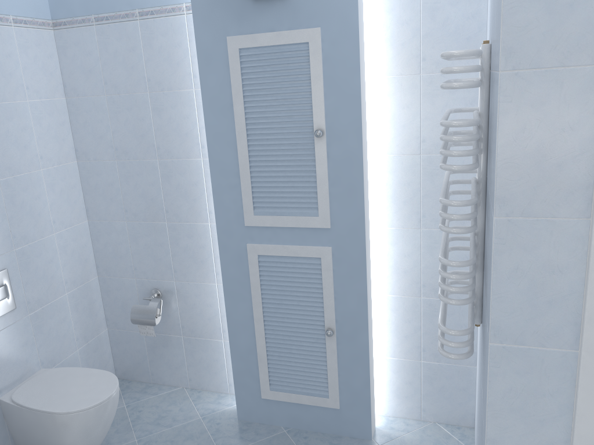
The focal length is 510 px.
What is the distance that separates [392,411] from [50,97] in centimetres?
234

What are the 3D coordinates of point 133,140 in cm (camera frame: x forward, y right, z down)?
(263, -84, -42)

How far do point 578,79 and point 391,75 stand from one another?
3.71 ft

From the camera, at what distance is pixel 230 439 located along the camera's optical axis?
8.29 ft

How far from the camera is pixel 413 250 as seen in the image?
7.67 feet

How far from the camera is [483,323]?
66.4 inches

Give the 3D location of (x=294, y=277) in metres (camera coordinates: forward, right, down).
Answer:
(2.34, -0.01, 0.25)

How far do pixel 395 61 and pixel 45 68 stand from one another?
5.63ft

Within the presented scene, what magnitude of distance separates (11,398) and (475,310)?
6.73 ft

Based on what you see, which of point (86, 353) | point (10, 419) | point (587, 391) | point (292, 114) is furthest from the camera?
point (86, 353)

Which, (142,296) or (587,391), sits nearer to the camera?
(587,391)

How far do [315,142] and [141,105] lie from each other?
3.25 feet

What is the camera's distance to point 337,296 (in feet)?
7.54

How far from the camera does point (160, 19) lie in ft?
7.90

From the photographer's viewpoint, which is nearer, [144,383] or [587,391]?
[587,391]

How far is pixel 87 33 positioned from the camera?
2543 mm

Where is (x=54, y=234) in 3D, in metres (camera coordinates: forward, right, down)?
(2.63, -1.24, 0.06)

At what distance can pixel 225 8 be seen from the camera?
2.09 metres

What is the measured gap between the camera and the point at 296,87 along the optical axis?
2095mm

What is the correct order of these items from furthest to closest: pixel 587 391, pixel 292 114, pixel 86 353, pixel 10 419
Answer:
pixel 86 353 → pixel 10 419 → pixel 292 114 → pixel 587 391

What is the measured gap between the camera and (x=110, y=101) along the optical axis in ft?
8.57

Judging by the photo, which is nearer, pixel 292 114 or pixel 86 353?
pixel 292 114

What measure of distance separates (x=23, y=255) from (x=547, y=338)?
226 centimetres
